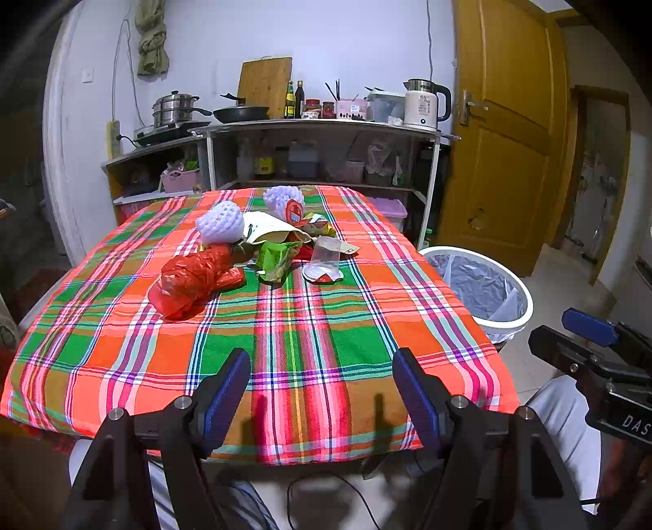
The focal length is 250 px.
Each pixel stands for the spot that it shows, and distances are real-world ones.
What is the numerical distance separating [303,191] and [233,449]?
56.5 cm

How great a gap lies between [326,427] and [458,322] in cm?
16.9

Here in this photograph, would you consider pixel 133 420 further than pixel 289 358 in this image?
No

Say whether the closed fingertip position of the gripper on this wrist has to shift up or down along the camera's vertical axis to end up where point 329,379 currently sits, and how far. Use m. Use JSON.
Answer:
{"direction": "down", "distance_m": 0.034}

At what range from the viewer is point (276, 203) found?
1.262 feet

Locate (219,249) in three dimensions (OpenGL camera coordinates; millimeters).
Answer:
(-118, 40, -267)

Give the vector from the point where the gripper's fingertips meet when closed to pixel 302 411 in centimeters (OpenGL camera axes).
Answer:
(-1.4, -5.1, -2.3)

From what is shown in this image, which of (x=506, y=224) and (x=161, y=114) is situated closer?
(x=161, y=114)

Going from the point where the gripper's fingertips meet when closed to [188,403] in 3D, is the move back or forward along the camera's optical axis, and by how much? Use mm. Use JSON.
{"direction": "back", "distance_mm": 60}

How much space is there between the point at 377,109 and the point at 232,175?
2.798 ft

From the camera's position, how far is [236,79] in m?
1.070

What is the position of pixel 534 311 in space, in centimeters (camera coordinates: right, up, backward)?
(117.6, -15.0, -102.1)

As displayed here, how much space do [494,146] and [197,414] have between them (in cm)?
142.5

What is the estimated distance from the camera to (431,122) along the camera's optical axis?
805mm

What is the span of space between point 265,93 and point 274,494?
1706 mm

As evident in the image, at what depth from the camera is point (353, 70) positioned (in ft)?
3.315

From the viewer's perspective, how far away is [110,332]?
18.6 centimetres

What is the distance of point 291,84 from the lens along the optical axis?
1068mm

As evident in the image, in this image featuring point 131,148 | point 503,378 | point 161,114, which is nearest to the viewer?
point 503,378

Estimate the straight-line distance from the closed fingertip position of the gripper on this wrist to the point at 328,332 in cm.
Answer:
8.4

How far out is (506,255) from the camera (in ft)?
4.017

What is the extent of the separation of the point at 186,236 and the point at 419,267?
36.6cm

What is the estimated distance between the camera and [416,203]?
1295 mm

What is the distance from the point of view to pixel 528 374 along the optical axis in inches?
28.06

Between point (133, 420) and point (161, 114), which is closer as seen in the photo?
point (133, 420)

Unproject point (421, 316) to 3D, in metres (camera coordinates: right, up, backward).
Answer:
(0.098, -0.032, -0.235)

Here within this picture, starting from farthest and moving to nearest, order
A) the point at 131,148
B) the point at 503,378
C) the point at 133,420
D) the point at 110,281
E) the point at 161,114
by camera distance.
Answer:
the point at 131,148, the point at 161,114, the point at 110,281, the point at 503,378, the point at 133,420
